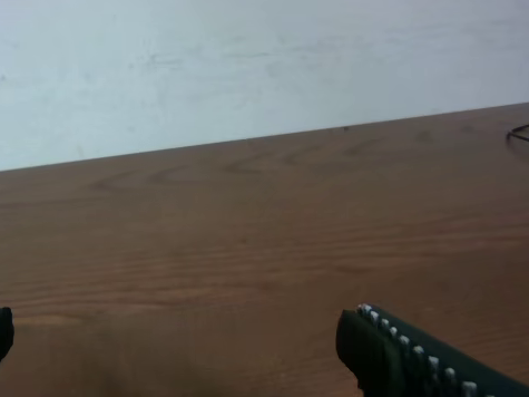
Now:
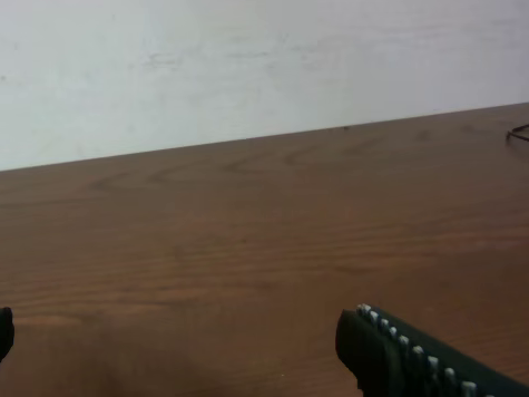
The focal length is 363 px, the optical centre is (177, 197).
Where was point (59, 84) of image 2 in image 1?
[59, 84]
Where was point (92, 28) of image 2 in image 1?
[93, 28]
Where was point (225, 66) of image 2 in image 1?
[225, 66]
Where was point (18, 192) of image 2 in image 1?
[18, 192]
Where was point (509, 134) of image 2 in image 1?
[509, 134]
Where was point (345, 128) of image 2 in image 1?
[345, 129]
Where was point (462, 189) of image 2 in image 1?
[463, 189]
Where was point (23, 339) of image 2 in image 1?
[23, 339]
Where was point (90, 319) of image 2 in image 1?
[90, 319]
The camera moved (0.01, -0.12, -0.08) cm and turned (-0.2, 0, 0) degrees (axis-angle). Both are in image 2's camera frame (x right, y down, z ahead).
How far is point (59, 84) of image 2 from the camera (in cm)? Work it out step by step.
Match in image 1: (59, 84)
Lens distortion: small
With the camera's turn undone = (59, 84) rotated by (0.2, 0, 0) degrees = (59, 83)
Parallax in y = 83 - 84 = -1 px, too small to triangulate
Depth ≈ 54.7 cm
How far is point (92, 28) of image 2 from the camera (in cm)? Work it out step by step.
Match in image 1: (93, 28)
Lens distortion: small
With the camera's turn undone = (93, 28) rotated by (0.2, 0, 0) degrees = (93, 26)
Parallax in y = 26 - 28 = -2 px, too small to triangulate
Depth ≈ 51.9 cm
